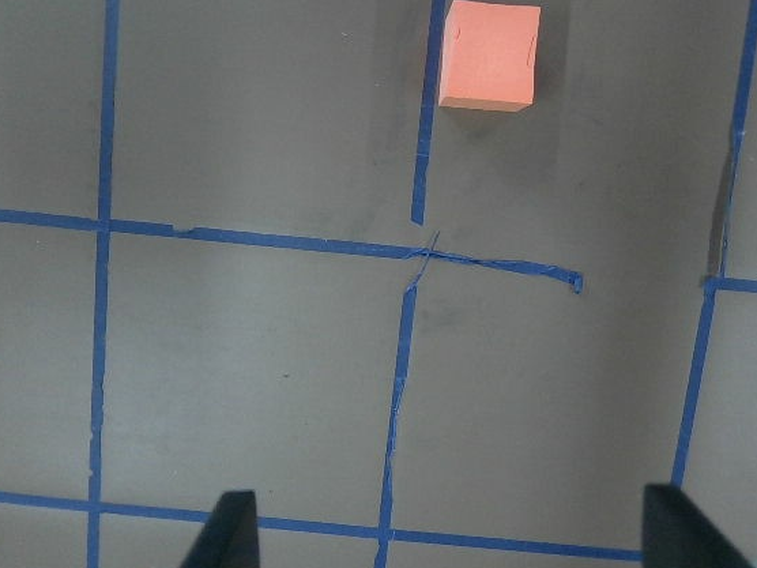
Tool tip moves 70 cm along its heading. Still short of the orange block at (488, 55) afterwards?
Answer: No.
Whether the orange block at (488, 55) is to the gripper's right.
Answer: Yes.
To aim straight at the orange block at (488, 55), how far up or down in the gripper's own frame should the gripper travel? No need to be exact.
Answer: Up by 17 cm.
